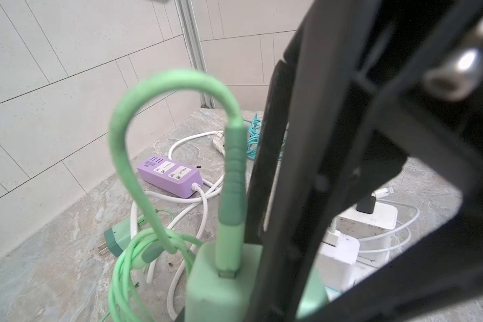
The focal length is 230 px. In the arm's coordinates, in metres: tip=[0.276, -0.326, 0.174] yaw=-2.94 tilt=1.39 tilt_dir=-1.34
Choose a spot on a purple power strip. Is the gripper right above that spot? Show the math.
Purple power strip: at (173, 176)
Where the gripper would land: (241, 317)
Gap right in the image ≈ -0.143 m
Gap up in the image ≈ 0.297 m
Image right, in the arm's axes = (cos(yaw), sin(yaw)) = (cos(-2.94), sin(-2.94)) = (-0.980, -0.200)
Image up, in the arm's axes = (-sin(yaw), cos(yaw)) = (0.200, -0.980)
Move = gap right × image right + gap up × image up = -0.143 × (-0.980, -0.200) + 0.297 × (0.200, -0.980) = (0.200, -0.262) m
New position = tip + move = (0.276, -0.326) + (0.200, -0.262) = (0.476, -0.588) m
Distance to move = √(0.200² + (-0.262)²) = 0.330 m
Lined up (within 0.02 m)? 0.330 ≥ 0.02, so no
